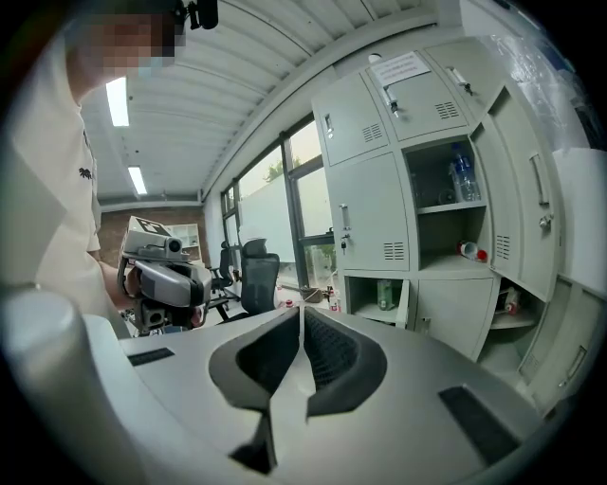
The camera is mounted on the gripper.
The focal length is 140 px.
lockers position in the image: (379, 219)
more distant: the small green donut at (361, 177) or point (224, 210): can't see any small green donut
